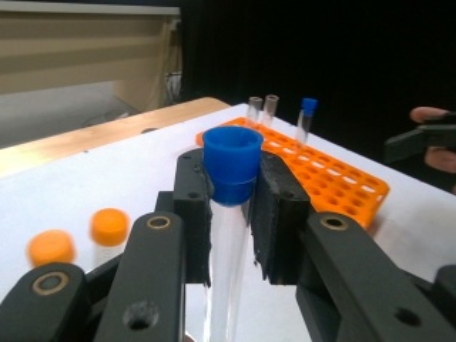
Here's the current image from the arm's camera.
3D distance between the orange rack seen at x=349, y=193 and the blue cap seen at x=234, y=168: 0.328 metres
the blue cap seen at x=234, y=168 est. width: 0.017 metres
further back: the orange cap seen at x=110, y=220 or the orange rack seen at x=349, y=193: the orange rack
